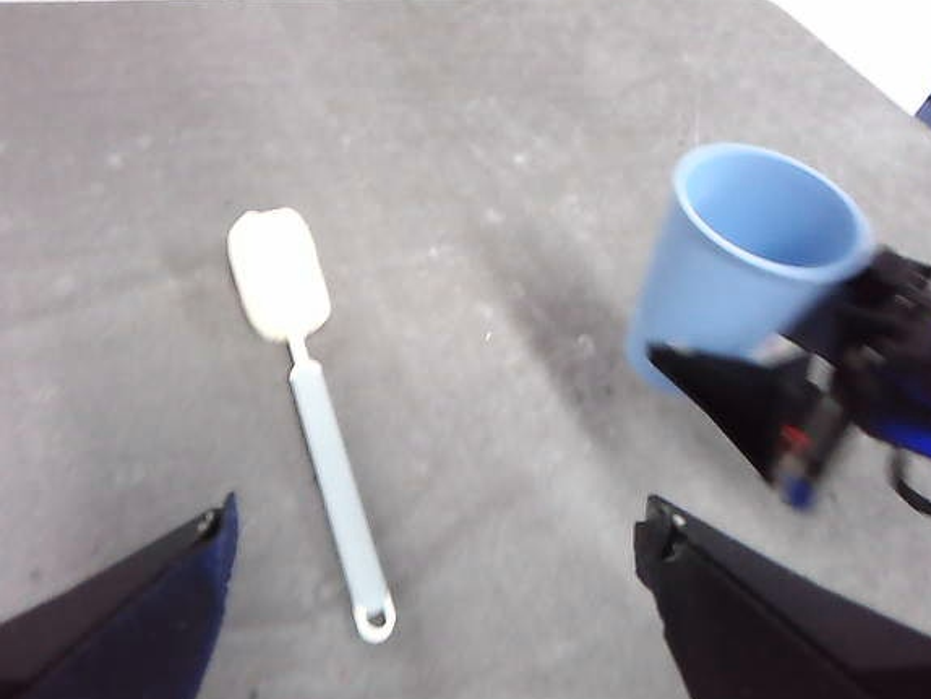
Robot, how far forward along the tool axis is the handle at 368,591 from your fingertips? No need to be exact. 21cm
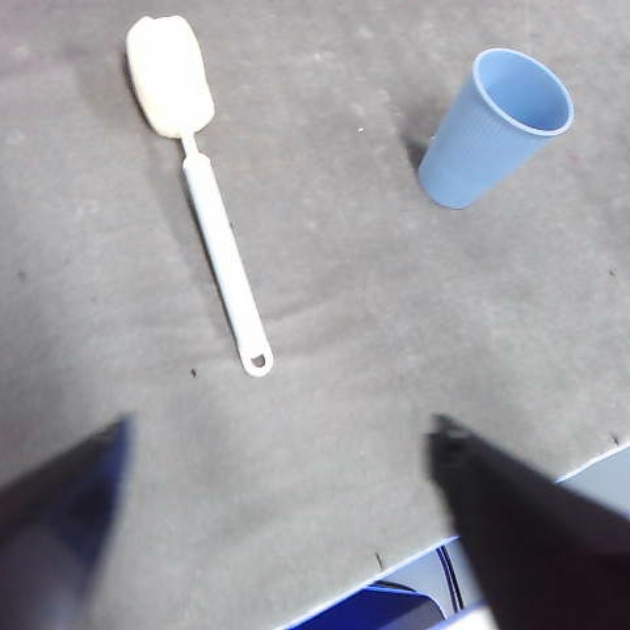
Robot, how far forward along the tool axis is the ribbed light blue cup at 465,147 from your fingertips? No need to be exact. 34cm
